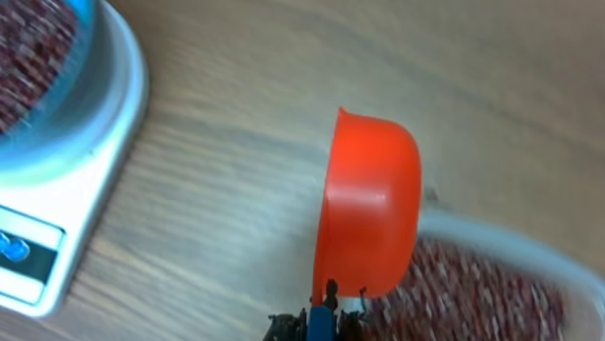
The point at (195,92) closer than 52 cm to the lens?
yes
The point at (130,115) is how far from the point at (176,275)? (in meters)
0.117 m
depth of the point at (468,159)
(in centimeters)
32.0 cm
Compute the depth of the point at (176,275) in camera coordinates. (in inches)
12.1 in
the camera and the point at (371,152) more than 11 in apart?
no
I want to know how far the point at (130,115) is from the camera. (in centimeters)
30.6 cm
